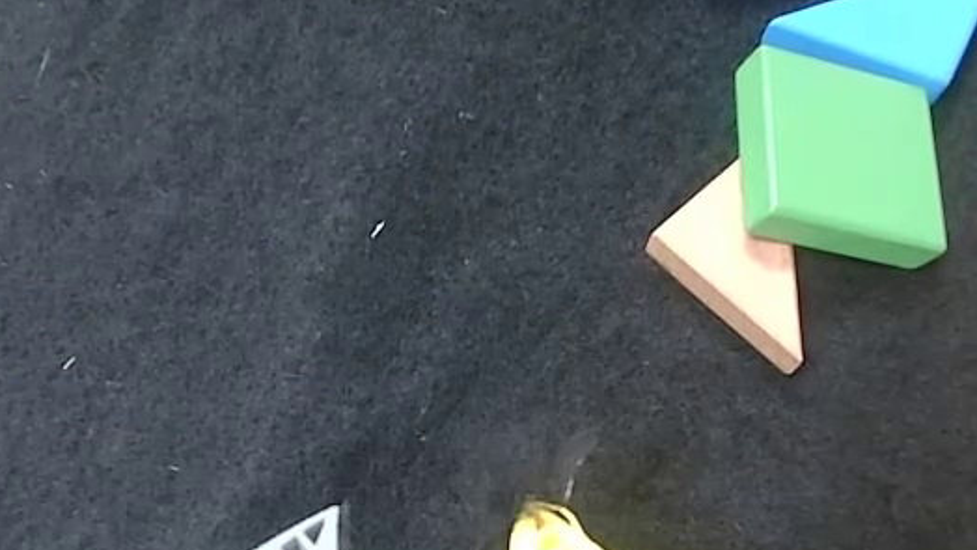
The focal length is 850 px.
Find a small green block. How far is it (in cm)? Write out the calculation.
Location: (834, 138)
Opposite edges: (739, 136), (937, 179)
Span in pixels = sqrt((937 - 739)^2 + (179 - 136)^2) = 203 px
Physical span ≈ 3.4 cm
Distance = focal length * physical span / span in pixels = 850 * 3.4 / 203 = 14.2 cm
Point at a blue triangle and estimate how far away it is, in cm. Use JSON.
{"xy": [905, 30], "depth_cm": 15.4}
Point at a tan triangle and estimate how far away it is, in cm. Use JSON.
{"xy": [743, 275], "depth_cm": 14.7}
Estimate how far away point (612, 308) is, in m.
0.156
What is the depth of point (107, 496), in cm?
15.9
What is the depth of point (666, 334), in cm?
15.3
